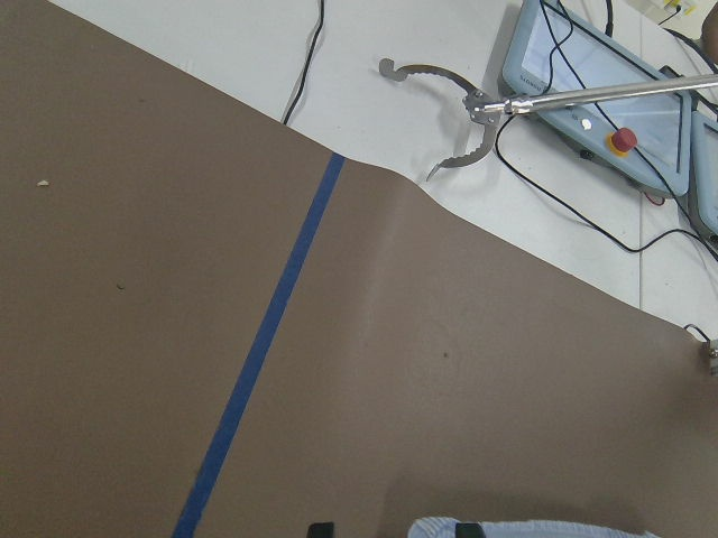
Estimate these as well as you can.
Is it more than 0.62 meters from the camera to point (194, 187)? No.
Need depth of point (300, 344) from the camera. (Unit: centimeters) 31.9
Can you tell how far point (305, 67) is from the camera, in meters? 0.548
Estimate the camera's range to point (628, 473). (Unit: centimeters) 37.9
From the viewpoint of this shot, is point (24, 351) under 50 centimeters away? Yes.
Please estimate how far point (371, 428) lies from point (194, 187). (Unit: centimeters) 18.7
